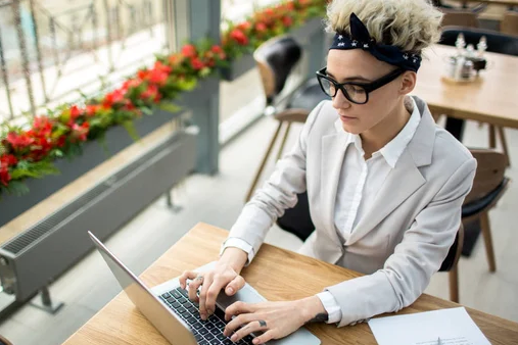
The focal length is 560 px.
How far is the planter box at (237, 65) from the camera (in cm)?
330.9
